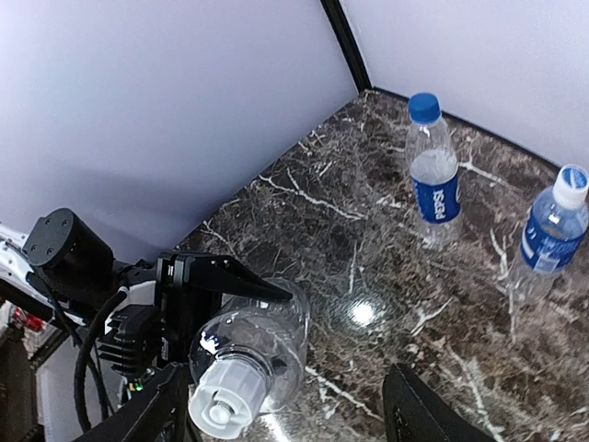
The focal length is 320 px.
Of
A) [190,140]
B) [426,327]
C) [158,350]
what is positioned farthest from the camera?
[190,140]

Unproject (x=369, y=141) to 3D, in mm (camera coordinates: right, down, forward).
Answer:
(169, -163, 609)

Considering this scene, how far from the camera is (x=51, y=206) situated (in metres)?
0.529

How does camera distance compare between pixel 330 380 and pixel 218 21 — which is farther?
pixel 218 21

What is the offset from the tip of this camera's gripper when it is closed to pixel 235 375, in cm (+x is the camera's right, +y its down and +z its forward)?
(-2.4, 1.9, 4.0)

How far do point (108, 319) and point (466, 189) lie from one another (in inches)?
19.75

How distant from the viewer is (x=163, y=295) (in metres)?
0.225

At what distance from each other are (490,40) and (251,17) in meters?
0.456

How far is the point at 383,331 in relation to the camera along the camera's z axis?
0.388 metres

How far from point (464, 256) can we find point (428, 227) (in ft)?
0.242

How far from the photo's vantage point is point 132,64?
489 mm

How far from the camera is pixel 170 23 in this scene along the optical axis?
48.5 cm

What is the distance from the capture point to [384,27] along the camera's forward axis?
55.0 centimetres

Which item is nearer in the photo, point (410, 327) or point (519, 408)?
point (519, 408)

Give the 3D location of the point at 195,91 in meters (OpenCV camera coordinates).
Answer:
(-0.182, -0.262, 0.582)

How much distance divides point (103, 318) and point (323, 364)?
0.319 m

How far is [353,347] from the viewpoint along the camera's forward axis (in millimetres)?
393

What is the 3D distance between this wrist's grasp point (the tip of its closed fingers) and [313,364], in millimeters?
343

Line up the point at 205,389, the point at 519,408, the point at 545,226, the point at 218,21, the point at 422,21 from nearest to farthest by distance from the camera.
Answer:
the point at 205,389
the point at 545,226
the point at 519,408
the point at 422,21
the point at 218,21

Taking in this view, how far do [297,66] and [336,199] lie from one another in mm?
338

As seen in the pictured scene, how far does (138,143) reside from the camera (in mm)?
572

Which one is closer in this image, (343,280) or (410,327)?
(410,327)

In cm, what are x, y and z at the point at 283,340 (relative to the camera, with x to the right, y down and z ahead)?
(-0.1, 6.8, 17.2)

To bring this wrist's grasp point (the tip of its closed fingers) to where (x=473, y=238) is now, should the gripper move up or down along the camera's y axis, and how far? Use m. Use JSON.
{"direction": "up", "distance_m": 0.029}

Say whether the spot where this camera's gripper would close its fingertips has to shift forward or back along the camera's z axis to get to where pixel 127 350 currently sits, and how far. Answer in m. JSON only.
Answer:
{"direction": "forward", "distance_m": 0.052}

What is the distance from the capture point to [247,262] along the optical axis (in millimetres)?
566

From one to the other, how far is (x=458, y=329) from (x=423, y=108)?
0.270m
